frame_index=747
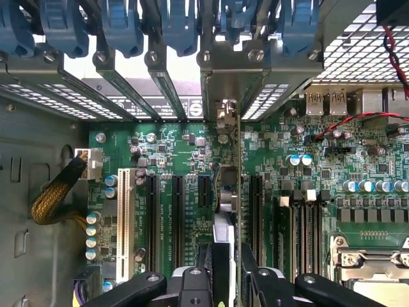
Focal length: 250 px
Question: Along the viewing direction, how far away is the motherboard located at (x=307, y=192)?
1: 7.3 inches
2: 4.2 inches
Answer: 1

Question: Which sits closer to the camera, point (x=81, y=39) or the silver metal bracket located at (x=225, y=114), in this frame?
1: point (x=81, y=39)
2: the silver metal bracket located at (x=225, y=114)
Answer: 1

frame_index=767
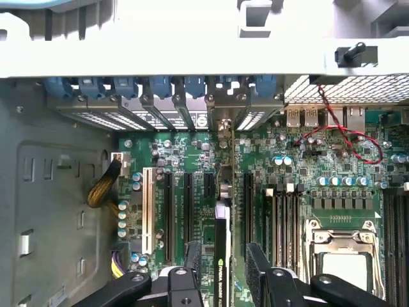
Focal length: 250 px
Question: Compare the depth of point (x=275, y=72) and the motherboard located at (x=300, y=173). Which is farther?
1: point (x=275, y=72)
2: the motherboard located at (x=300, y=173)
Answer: 2

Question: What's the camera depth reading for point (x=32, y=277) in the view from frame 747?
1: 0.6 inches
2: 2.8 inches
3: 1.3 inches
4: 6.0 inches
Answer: 4

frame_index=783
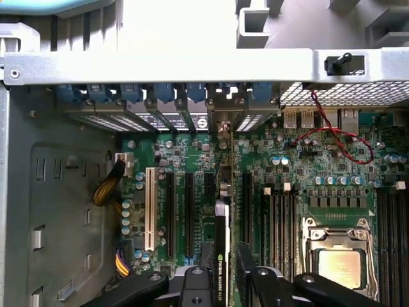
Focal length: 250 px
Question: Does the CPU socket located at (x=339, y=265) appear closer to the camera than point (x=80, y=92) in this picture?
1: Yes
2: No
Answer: 2

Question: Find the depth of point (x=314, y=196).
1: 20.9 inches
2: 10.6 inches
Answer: 2

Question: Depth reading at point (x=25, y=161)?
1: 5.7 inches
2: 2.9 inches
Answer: 1

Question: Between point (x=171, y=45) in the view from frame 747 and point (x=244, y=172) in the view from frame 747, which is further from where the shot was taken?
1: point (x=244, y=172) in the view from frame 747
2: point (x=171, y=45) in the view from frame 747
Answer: 1

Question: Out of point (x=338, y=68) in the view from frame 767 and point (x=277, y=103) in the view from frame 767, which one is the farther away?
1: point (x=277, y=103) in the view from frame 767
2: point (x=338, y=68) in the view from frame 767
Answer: 1

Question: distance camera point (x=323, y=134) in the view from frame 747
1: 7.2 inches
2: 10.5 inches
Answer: 1

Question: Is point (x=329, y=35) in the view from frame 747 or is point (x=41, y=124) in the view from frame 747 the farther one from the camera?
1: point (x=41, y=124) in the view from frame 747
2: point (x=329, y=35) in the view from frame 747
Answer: 1

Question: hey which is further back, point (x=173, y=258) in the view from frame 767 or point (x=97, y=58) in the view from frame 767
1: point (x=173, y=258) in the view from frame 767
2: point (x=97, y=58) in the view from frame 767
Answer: 1

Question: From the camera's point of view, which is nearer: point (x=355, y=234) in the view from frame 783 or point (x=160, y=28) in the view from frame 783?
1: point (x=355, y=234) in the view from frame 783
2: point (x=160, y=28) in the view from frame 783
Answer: 1

